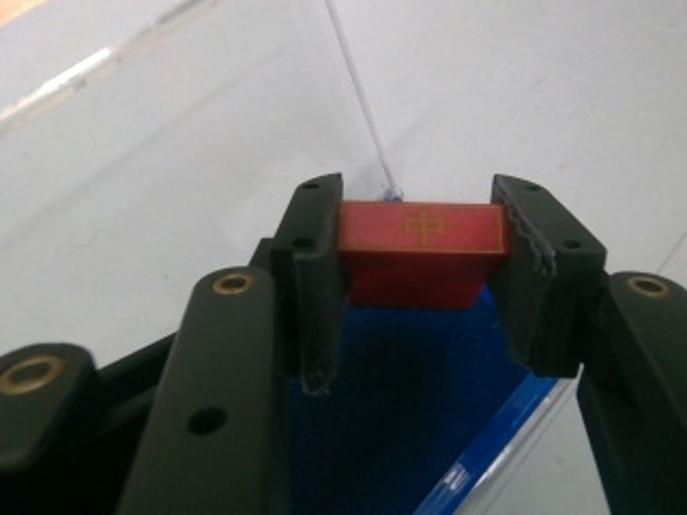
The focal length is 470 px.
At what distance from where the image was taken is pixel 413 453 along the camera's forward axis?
0.133 metres

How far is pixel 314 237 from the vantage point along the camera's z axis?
8.6 centimetres

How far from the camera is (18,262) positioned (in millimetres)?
184

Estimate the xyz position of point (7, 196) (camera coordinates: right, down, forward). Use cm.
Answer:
(-13.4, -2.5, 19.7)

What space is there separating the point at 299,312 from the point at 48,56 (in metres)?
0.222

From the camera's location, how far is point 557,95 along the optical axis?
20.1cm

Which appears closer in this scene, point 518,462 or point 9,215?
point 518,462

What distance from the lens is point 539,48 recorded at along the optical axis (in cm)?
21.3

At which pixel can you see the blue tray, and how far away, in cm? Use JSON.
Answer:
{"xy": [413, 428], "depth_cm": 13.6}

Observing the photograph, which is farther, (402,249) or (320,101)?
(320,101)

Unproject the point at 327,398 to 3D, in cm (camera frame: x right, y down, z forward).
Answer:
(-0.5, 4.3, 14.2)

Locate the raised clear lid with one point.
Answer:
(196, 162)

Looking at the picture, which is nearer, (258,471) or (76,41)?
(258,471)

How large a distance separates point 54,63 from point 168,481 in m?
0.243

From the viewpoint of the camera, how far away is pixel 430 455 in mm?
132

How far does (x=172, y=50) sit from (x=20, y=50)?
73mm

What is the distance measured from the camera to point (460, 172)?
0.187 metres

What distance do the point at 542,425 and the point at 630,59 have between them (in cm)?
17.6

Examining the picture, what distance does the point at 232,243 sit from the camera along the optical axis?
0.594 feet
